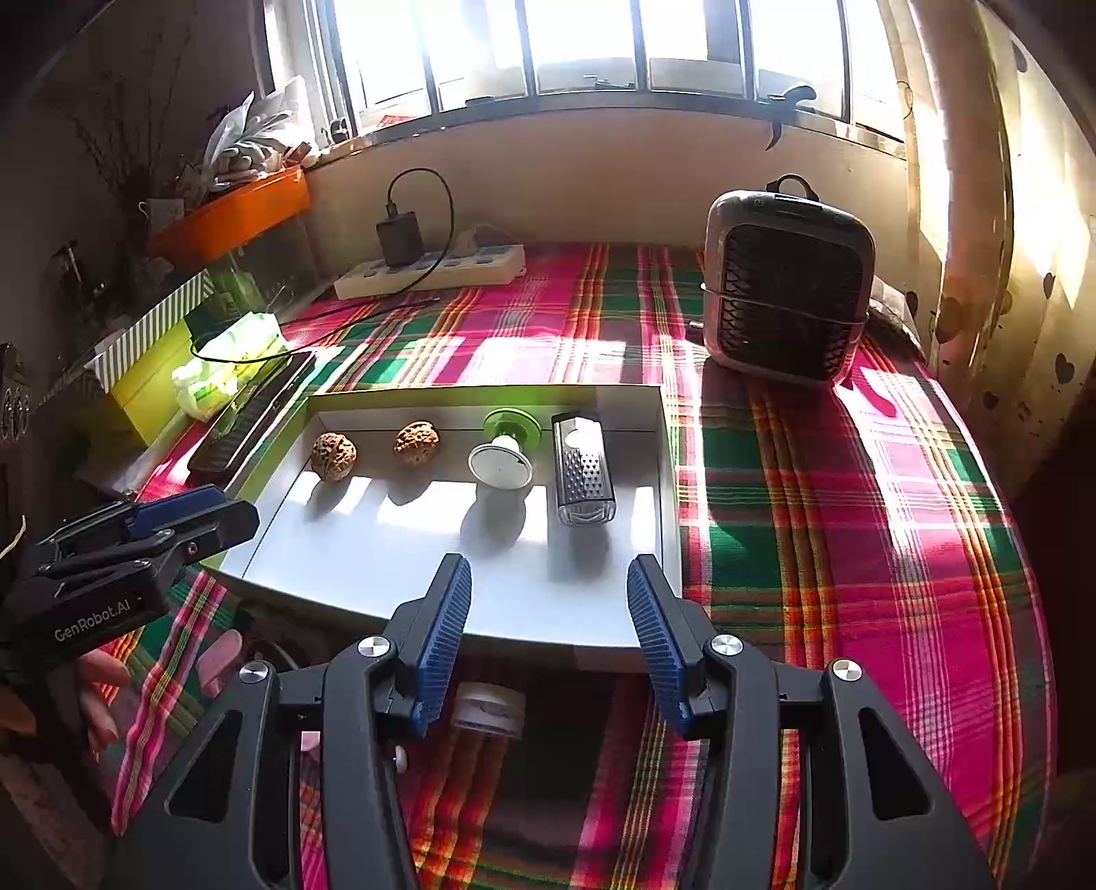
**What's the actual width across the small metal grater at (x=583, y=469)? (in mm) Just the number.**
26

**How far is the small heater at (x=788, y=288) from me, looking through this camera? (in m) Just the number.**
0.218

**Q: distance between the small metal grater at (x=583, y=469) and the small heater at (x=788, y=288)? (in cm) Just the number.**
17.7

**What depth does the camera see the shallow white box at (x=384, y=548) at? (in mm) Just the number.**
212

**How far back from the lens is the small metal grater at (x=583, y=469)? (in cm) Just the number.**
20.5

